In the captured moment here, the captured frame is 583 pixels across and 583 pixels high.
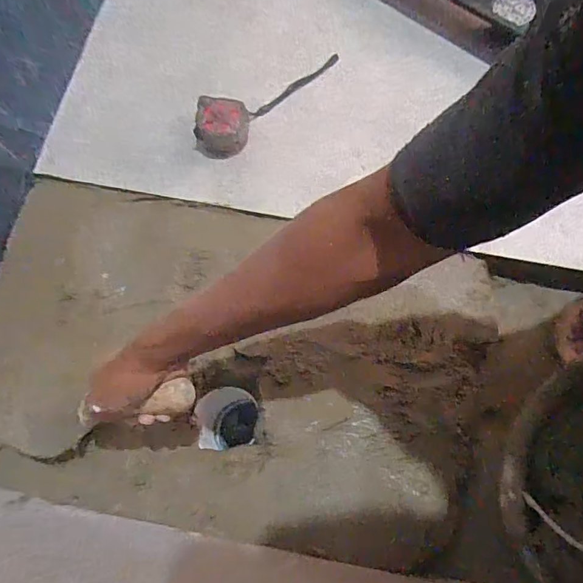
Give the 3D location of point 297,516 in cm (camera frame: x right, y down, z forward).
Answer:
(0.8, 25.4, 50.5)

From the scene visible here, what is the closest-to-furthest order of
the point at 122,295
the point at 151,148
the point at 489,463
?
1. the point at 489,463
2. the point at 122,295
3. the point at 151,148

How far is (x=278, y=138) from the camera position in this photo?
2.239 feet

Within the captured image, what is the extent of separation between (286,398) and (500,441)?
260 millimetres

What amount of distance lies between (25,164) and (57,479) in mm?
417

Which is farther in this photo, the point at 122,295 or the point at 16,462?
the point at 122,295

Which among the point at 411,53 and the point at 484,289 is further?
the point at 411,53

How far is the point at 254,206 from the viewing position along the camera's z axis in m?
0.660

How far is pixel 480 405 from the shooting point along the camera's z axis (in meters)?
0.530

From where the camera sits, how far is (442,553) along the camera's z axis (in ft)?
1.537

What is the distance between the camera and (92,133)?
0.732 metres

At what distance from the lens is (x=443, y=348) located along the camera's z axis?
56.3 centimetres

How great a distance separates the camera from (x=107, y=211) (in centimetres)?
69.3

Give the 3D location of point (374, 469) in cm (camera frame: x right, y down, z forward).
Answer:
(9.7, 20.7, 51.8)

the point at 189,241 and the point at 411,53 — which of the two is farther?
the point at 411,53

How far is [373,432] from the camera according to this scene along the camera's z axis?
0.535 m

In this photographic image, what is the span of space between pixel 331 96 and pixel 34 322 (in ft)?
1.639

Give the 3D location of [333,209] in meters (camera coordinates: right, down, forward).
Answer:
(0.033, -0.058, 0.353)

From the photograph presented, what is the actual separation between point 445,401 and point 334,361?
0.471 ft

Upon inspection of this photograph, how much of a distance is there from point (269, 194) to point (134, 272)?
0.206m

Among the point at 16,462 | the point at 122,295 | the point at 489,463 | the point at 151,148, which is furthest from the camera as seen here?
the point at 151,148

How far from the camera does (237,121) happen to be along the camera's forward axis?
66.9cm

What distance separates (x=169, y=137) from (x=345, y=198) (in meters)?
0.445
